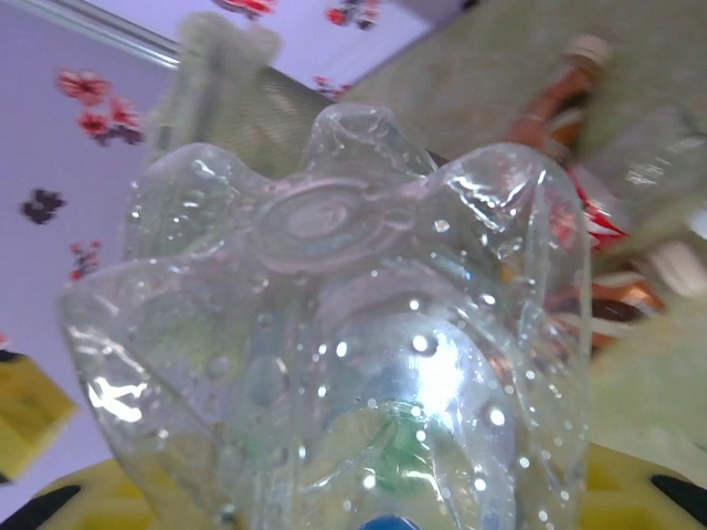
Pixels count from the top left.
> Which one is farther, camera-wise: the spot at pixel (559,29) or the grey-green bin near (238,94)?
the spot at pixel (559,29)
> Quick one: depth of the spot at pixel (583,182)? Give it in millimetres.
280 millimetres
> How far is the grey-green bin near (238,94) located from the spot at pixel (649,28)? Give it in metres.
0.313 metres
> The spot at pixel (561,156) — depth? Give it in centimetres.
33.8 centimetres
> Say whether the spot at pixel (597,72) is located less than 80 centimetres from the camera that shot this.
yes
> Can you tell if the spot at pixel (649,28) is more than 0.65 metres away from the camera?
no
